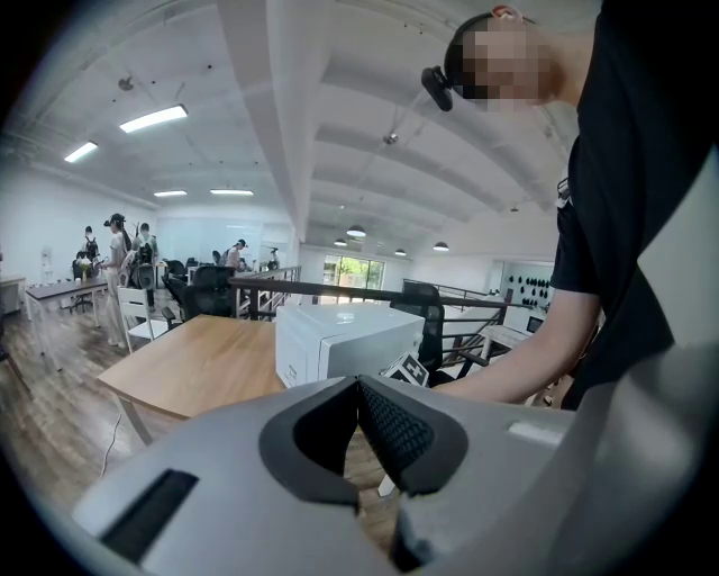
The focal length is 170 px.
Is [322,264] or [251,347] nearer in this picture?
[251,347]

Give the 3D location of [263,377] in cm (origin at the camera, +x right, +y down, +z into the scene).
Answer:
(-34.2, 31.4, 52.3)

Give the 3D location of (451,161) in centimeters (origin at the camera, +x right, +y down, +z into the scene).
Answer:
(190.9, -266.8, 275.3)

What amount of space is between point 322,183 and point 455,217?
4.298 meters

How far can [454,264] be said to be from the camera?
544.5 centimetres

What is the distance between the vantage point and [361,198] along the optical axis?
4.861m

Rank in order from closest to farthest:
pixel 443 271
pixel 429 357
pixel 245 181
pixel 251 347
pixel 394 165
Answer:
1. pixel 251 347
2. pixel 429 357
3. pixel 394 165
4. pixel 245 181
5. pixel 443 271

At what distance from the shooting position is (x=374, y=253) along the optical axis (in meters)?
5.899

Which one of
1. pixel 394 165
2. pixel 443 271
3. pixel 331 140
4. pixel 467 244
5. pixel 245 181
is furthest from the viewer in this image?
pixel 443 271

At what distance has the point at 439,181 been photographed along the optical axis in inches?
140.00

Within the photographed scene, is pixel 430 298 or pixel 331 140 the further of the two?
pixel 331 140

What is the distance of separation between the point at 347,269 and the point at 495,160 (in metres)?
5.004

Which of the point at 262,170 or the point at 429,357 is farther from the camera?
the point at 262,170

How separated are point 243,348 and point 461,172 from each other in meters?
4.693

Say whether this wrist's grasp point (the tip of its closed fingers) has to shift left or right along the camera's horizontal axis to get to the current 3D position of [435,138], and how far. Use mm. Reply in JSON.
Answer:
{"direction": "right", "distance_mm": 1349}

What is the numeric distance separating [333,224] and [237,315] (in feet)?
18.434

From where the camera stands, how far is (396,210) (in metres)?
5.404

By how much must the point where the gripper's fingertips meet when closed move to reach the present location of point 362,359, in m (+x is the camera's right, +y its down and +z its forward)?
(0.001, 0.116, 0.288)

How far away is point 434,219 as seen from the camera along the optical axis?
5508 millimetres

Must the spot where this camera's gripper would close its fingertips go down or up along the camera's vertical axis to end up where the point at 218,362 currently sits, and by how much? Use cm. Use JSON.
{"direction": "down", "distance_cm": 23.1}

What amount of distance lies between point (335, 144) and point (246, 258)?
4.084 metres

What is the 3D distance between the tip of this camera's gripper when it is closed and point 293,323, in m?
0.365

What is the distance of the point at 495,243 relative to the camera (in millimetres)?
4208

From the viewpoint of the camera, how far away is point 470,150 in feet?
7.459

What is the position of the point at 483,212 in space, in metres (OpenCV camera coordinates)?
(3.992, -2.503, 4.421)

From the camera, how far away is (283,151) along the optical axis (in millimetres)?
1212

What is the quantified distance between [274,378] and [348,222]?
239.66 inches
